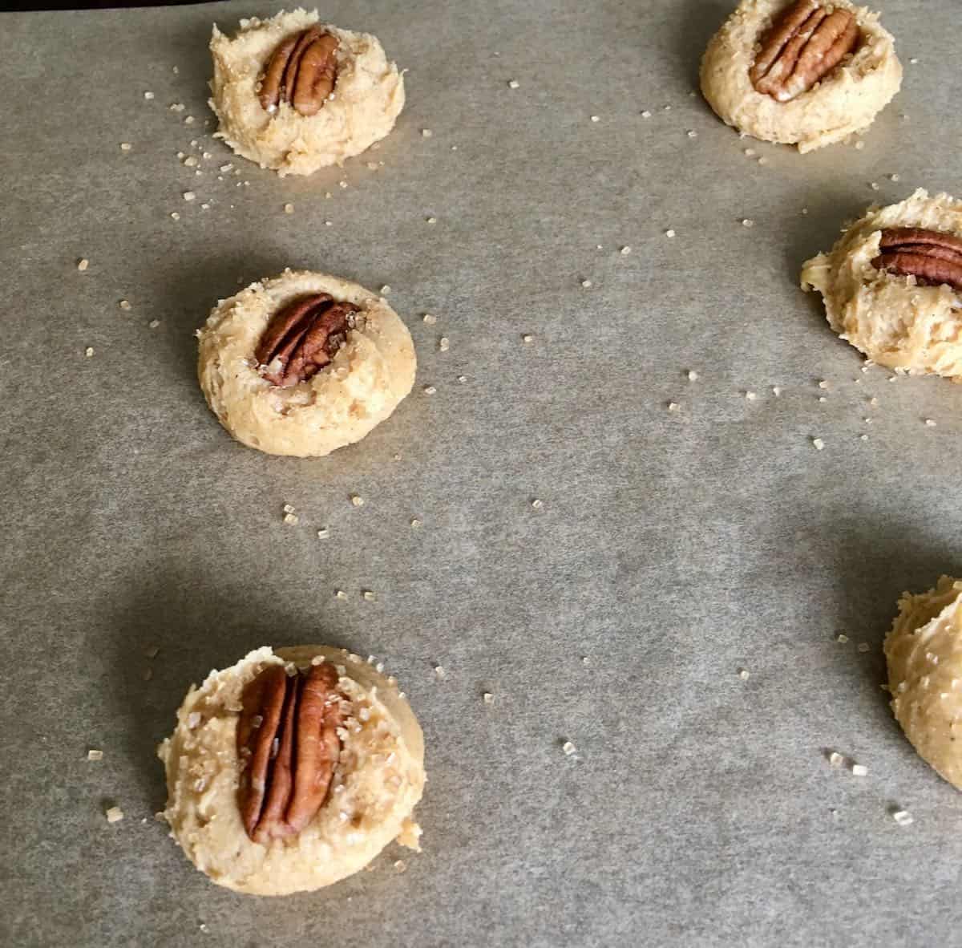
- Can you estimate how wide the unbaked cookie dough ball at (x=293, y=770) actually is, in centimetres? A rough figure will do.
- Approximately 4 cm.
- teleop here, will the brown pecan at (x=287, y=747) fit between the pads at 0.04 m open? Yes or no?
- Yes.
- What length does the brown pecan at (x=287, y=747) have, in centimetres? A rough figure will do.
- Approximately 3 cm.
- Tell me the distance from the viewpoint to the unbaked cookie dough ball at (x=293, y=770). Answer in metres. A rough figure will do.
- Approximately 0.25 m.
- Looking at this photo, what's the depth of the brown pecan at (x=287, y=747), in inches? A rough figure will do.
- Approximately 10 in.
